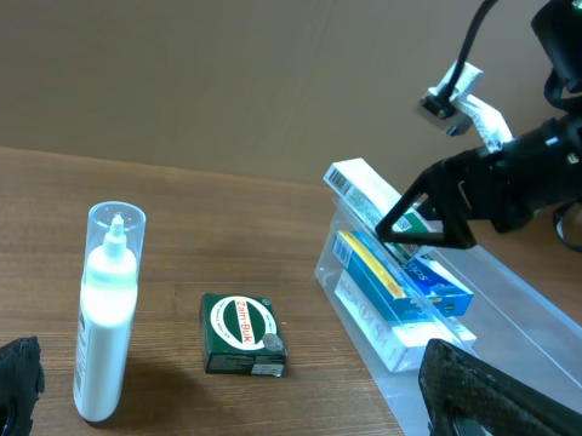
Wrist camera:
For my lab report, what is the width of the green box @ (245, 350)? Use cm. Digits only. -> 6.3
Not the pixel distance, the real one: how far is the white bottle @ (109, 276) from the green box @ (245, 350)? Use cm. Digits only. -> 14.0
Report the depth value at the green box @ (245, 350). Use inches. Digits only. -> 11.8
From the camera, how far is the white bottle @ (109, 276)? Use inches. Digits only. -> 8.0
